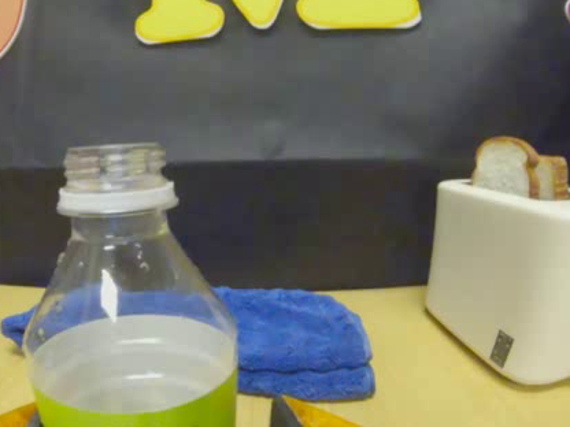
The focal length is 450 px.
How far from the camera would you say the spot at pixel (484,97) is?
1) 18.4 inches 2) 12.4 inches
1

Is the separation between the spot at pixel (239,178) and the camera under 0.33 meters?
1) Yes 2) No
2

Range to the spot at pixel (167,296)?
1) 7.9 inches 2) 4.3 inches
2

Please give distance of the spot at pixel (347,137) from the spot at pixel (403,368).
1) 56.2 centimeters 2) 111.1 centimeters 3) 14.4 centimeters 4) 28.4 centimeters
4

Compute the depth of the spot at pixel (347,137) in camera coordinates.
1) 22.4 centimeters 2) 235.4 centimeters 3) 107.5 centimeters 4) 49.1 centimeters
4

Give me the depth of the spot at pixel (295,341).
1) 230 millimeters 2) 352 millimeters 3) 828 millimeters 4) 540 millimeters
2

